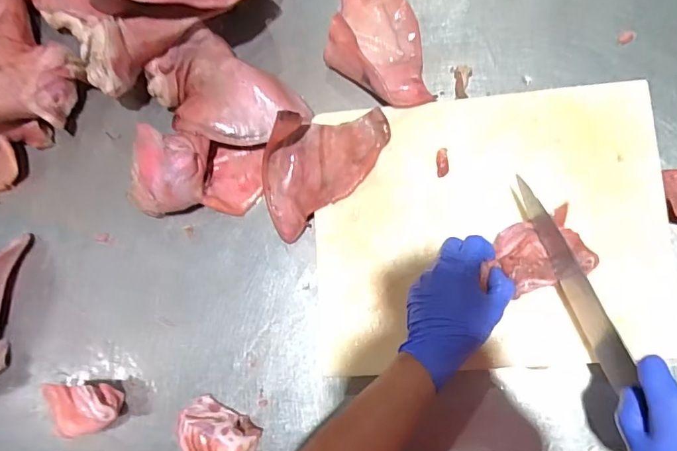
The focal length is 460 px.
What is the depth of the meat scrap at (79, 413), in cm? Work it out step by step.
Endpoints: (47, 405), (125, 405)
Real span: about 8.7 cm
Span in the image = 125 - 47 = 78 px
Distance from the camera = focal length * real span / span in the image = 460 * 8.7 / 78 = 51.3 cm
